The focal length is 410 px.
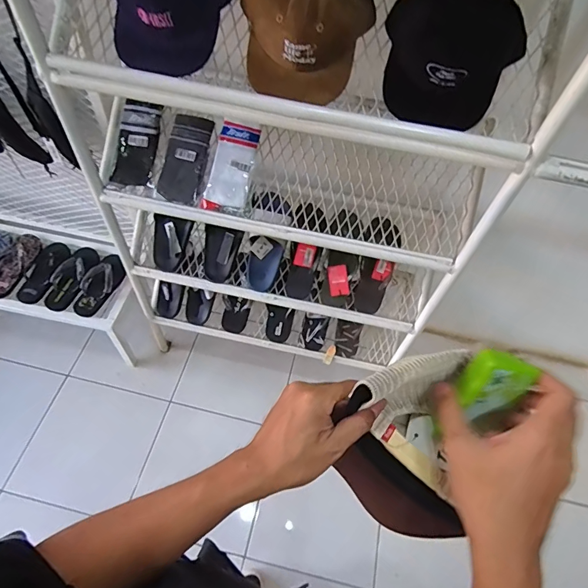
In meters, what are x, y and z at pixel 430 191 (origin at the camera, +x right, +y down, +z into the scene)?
(0.300, -0.226, 0.907)

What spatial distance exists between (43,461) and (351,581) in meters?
1.072

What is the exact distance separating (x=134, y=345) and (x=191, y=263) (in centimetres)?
55.9

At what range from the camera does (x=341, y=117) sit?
684 millimetres

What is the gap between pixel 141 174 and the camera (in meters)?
0.942

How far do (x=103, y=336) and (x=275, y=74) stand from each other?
4.232 feet

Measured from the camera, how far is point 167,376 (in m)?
1.563

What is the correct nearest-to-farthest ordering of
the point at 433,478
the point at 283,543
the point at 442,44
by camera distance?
the point at 433,478 → the point at 442,44 → the point at 283,543

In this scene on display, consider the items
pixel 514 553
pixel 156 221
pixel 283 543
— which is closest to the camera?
pixel 514 553

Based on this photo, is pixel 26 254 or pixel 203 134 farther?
pixel 26 254

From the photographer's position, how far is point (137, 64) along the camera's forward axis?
0.702 m

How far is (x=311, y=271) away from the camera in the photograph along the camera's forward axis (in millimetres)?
1140

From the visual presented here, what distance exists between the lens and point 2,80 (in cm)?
106.9

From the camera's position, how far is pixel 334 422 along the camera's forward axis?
1.237 feet

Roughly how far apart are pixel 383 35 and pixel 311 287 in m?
0.635

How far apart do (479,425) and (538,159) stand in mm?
479

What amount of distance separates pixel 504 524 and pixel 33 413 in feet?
5.199

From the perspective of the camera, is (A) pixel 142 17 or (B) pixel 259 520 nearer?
(A) pixel 142 17

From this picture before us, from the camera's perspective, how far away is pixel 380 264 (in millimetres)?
1119

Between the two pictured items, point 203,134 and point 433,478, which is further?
point 203,134

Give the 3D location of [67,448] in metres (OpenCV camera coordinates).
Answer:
(-0.778, 0.533, 1.416)

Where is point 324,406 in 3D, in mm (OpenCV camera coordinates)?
(27, 100, 366)

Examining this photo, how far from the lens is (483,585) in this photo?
11.47 inches
